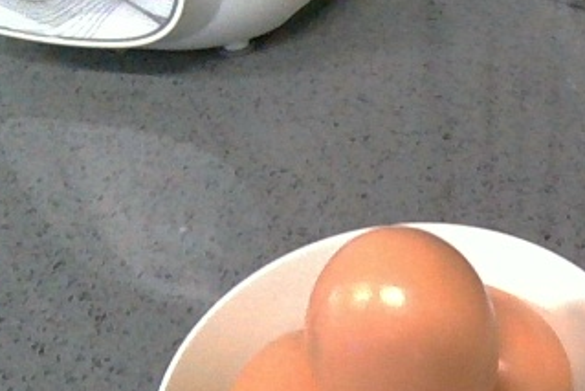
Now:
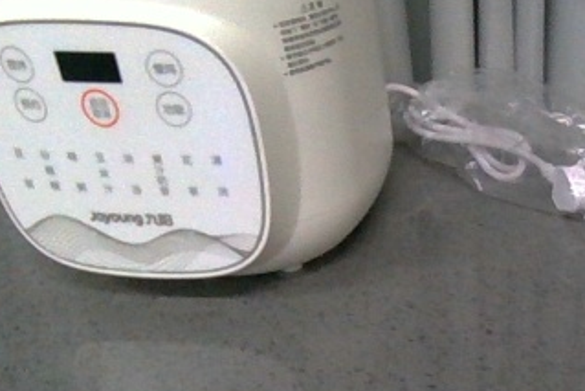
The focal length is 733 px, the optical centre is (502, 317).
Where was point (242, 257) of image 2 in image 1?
[159, 26]
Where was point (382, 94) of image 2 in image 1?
out of view
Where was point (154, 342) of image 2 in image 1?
[64, 122]
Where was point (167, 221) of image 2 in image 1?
out of view
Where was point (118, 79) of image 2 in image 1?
out of view
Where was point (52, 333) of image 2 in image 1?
out of view
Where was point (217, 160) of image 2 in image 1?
out of view
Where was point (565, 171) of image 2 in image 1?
out of view
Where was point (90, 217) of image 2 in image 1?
out of view
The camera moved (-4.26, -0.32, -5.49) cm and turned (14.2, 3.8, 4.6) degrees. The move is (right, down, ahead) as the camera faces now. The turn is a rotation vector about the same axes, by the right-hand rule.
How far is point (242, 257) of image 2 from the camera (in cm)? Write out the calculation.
Same point in image 1: (159, 26)
Lens distortion: small
Without the rotation = (159, 26) rotated by (-14.2, -3.8, -4.6) degrees = (106, 244)
Disparity in x = 106 - 242 = -136 px
Pixels from centre = 106 - 502 = -396 px
Depth = (focal length * move right - pixels from centre * move ahead) / disparity = (733 * (-4.26) - (-396) * (-5.49)) / (-136) = (-3122.58 - 2174.04) / (-136) = -5296.62 / (-136) = 38.9 cm
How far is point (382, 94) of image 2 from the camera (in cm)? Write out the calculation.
Same point in image 1: out of view, so can't triangulate
Estimated depth ≈ 47.2 cm
